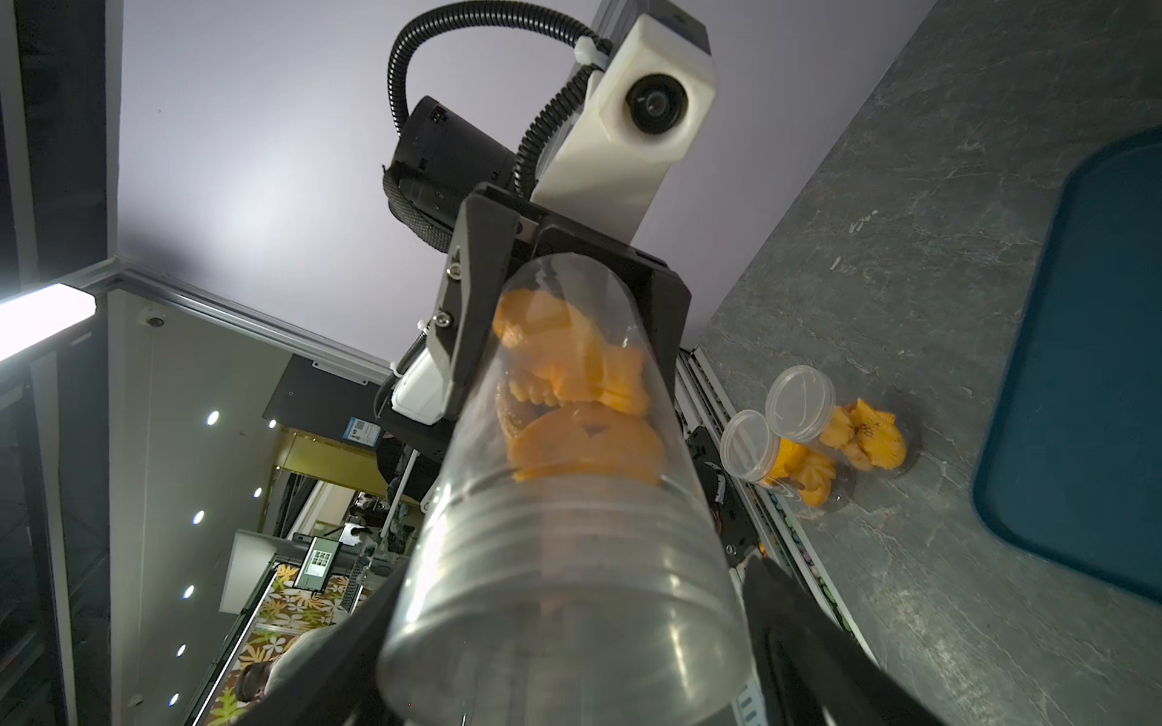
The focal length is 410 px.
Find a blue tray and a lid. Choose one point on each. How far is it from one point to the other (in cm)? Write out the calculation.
Blue tray: pixel (1067, 485), depth: about 27.9 cm
Lid: pixel (800, 399), depth: about 35.9 cm
Offset across the image: about 14.8 cm
Depth offset = 35.9 - 27.9 = 8.0 cm
Straight-line distance = sqrt(offset across the image^2 + depth offset^2) = sqrt(14.8^2 + 8.0^2) = 16.8 cm
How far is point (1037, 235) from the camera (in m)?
0.346
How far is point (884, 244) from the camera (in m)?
0.476
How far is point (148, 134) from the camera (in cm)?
57.6
